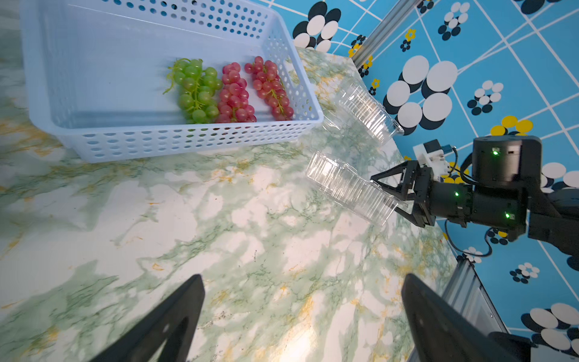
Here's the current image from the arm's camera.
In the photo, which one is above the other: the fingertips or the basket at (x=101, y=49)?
In the photo, the basket at (x=101, y=49) is above the fingertips.

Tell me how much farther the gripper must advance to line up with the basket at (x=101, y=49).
26.7 cm in the pointing direction.

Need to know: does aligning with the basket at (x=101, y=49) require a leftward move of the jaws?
yes

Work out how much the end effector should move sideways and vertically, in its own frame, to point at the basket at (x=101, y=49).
Shift 28.1 cm to the left and 10.1 cm up.

